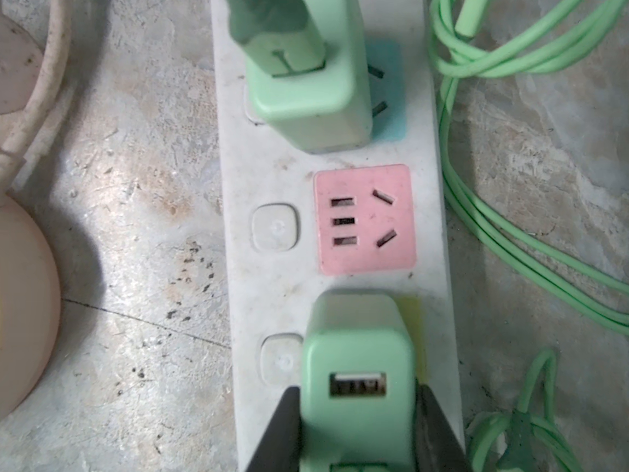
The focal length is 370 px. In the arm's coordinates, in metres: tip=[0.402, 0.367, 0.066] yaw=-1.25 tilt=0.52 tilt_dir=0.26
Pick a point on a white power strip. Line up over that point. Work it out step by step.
White power strip: pixel (270, 183)
Going straight down, the gripper lands at: (352, 406)
Offset right in the picture ≈ -0.028 m
Offset up in the picture ≈ 0.057 m
Picture right, in the arm's axes = (cos(yaw), sin(yaw)) = (cos(-1.25), sin(-1.25)) = (0.315, -0.949)
Picture up, in the arm's axes = (-sin(yaw), cos(yaw)) = (0.949, 0.315)
Move = offset right * picture right + offset up * picture up = -0.028 * (0.315, -0.949) + 0.057 * (0.949, 0.315) = (0.045, 0.045) m
Target = tip + move = (0.402, 0.367) + (0.045, 0.045) = (0.447, 0.412) m
Length of the move = sqrt(0.045^2 + 0.045^2) = 0.064 m
Lined up before moving (within 0.02 m)? 0.064 >= 0.02, so no
